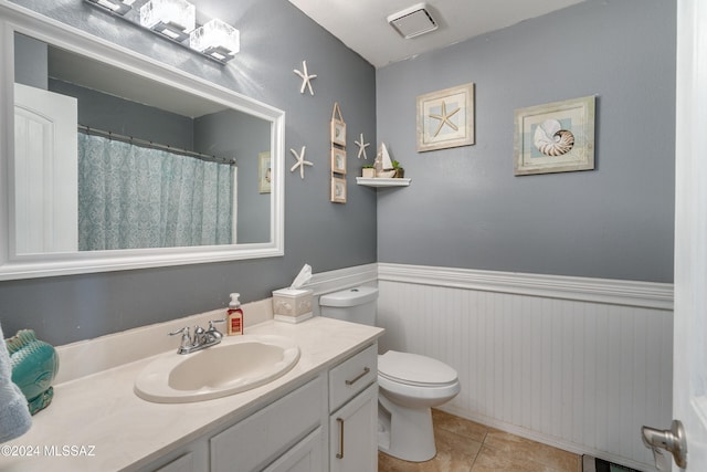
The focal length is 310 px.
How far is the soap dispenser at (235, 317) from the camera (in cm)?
128.3
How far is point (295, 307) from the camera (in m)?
1.499
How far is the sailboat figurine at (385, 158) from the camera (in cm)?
224.0
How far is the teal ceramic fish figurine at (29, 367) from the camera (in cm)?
75.5
